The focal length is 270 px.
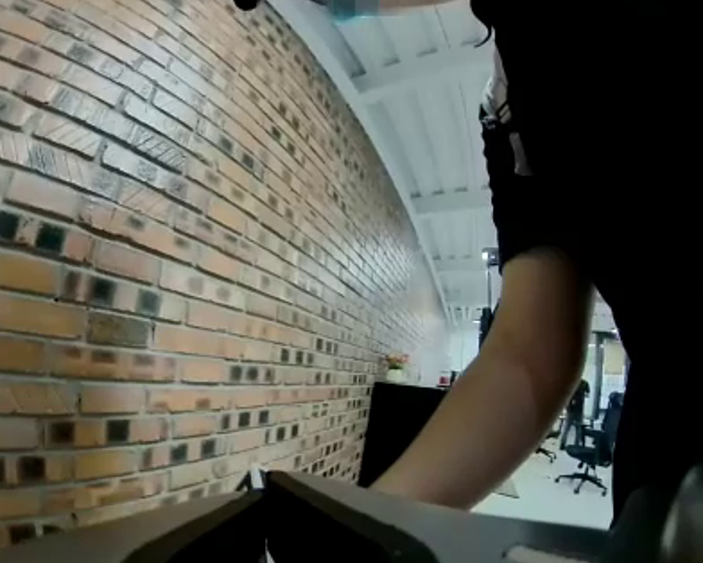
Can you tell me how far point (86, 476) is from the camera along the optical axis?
224mm

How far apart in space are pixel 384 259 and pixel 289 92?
3.621ft

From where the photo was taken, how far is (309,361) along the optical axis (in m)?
0.908

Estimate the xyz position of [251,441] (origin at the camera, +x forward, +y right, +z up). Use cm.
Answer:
(60.6, -25.0, -43.0)

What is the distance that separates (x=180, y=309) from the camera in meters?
0.461

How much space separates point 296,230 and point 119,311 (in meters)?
0.613

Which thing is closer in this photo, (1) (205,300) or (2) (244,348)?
(1) (205,300)

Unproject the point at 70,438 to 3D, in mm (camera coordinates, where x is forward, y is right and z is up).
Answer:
(220, -421, -228)

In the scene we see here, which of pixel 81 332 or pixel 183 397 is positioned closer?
pixel 81 332

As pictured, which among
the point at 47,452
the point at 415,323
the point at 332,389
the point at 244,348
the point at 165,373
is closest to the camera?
the point at 47,452

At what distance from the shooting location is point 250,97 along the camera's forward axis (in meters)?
0.725

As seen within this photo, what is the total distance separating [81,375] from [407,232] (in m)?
2.491

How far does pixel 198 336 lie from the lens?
49.1cm

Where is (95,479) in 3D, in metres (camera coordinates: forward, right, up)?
(0.235, -0.409, -0.320)

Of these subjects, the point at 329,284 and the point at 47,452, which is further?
the point at 329,284

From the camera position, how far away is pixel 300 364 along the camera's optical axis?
85.3 centimetres

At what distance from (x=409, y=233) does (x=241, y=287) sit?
7.098ft

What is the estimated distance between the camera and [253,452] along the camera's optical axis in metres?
0.606

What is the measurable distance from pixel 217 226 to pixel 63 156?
0.345 m

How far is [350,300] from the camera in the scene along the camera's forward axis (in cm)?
126.7

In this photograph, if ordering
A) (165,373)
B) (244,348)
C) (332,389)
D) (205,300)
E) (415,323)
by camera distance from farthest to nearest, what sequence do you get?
(415,323) → (332,389) → (244,348) → (205,300) → (165,373)

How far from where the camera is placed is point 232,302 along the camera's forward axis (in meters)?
0.596

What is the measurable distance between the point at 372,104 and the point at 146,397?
229.7cm
